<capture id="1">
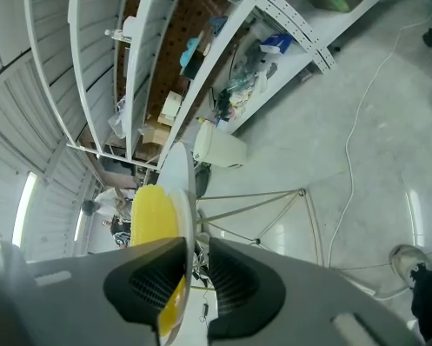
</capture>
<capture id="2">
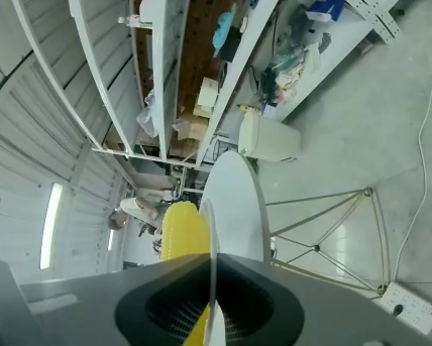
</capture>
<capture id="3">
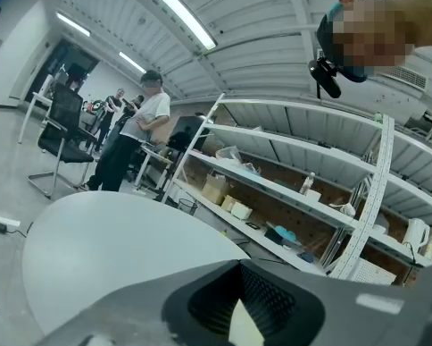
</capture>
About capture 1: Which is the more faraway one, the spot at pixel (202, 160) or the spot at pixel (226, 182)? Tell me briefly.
The spot at pixel (226, 182) is more distant.

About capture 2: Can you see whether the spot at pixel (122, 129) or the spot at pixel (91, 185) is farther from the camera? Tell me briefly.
the spot at pixel (91, 185)

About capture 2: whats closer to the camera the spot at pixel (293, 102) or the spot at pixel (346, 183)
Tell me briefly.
The closer one is the spot at pixel (346, 183).

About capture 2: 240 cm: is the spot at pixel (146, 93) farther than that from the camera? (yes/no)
no

